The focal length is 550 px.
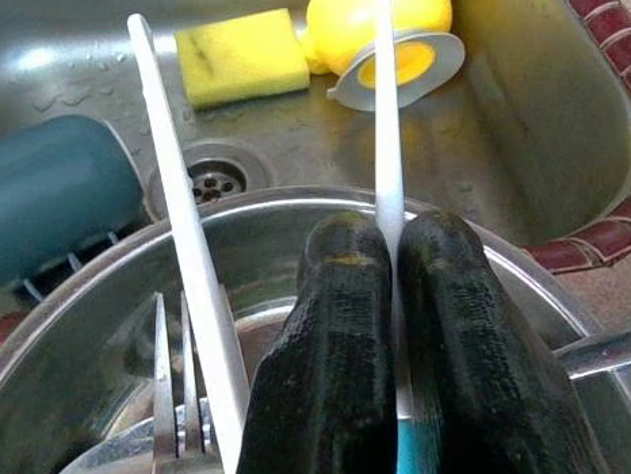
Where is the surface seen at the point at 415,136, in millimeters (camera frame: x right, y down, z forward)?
(75, -77, 406)

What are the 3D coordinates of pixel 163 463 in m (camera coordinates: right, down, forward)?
(-0.034, 0.050, 0.125)

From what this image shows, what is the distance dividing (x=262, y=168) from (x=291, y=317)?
0.32 m

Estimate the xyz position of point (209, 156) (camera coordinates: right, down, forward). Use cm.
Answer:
(-7.8, -5.9, 39.8)

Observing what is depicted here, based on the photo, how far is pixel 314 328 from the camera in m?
0.07

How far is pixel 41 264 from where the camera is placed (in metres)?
0.32

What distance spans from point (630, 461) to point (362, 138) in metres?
0.32

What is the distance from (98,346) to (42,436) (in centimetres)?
2.3

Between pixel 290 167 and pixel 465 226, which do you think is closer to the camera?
pixel 465 226

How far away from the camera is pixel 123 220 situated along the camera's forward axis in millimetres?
333

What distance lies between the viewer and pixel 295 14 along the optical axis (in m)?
0.43

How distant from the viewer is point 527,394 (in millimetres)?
58

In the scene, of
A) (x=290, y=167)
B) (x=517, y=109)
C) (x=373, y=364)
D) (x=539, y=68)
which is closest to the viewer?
(x=373, y=364)

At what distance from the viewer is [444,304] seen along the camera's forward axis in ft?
0.23

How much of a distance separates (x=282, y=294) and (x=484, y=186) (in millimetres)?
257

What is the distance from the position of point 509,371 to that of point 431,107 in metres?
0.38

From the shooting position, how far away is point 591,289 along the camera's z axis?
163 mm

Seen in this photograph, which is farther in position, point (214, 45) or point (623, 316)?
point (214, 45)

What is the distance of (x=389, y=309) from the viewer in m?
0.08

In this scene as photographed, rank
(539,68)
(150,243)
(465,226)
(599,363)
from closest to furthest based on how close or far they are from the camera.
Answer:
(465,226)
(599,363)
(150,243)
(539,68)

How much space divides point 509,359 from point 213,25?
1.363ft

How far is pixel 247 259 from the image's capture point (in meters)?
0.15

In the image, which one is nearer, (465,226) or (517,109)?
(465,226)
